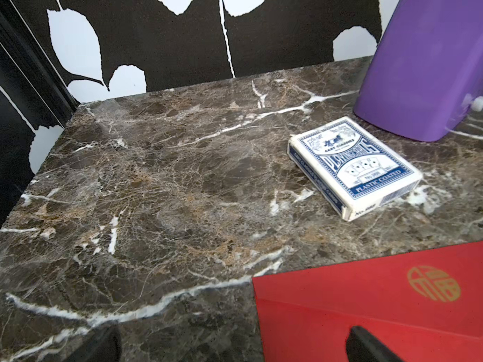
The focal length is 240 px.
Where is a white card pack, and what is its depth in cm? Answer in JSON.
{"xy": [359, 173], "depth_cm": 19.1}
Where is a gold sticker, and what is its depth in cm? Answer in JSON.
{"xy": [429, 280], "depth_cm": 15.5}
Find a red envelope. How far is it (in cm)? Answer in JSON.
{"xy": [464, 309], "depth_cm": 14.2}
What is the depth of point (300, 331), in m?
0.149
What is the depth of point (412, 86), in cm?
20.7
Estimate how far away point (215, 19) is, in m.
0.334
